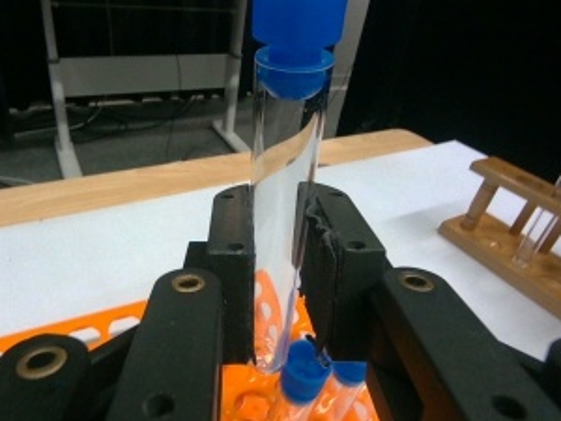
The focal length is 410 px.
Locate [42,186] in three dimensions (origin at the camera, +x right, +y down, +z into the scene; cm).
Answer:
(-26.1, -2.7, 42.0)

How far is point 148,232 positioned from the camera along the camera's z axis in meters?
0.36

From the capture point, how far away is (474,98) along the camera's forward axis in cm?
119.0

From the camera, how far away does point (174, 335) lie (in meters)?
0.06

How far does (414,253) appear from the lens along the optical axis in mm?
405

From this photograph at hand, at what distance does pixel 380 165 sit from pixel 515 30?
30.98 inches

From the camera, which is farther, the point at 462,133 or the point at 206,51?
the point at 206,51

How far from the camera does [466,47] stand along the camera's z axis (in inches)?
46.78

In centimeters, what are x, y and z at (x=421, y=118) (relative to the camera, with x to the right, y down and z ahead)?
(45.2, -29.7, 136.0)

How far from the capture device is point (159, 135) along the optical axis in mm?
1885

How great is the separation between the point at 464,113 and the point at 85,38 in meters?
1.54

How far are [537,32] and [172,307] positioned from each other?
4.019 ft

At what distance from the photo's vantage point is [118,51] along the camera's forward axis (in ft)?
5.92

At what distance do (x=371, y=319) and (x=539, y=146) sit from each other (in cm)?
116.0

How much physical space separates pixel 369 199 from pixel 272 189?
1.357 ft

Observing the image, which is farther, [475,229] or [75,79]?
[75,79]

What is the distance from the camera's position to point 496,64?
44.11 inches

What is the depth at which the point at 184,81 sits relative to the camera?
68.94 inches

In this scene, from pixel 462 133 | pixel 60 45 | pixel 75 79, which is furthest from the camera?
pixel 60 45

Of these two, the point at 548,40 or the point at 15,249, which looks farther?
the point at 548,40

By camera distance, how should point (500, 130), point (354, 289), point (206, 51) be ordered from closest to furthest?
point (354, 289) → point (500, 130) → point (206, 51)

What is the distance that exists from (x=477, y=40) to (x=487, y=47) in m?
0.04

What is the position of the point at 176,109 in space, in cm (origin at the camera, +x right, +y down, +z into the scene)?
(-56.8, -55.1, 216.5)
